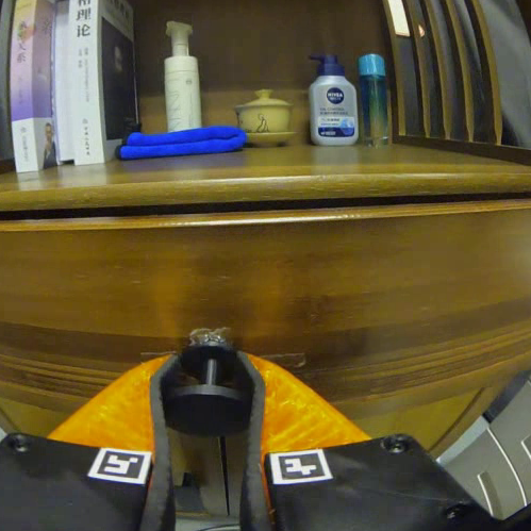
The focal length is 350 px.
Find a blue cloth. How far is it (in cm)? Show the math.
Position in the image: (215, 137)
Opposite edges: (121, 146), (245, 137)
Size in pixels = √((245 - 121)² + (146 - 137)²) = 124 px
Real size ≈ 13.2 cm
Distance = focal length × real size / size in pixels = 350 × 13.2 / 124 = 37.3 cm
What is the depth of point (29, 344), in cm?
15.9
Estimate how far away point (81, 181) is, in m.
0.213
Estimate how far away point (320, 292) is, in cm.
13.6
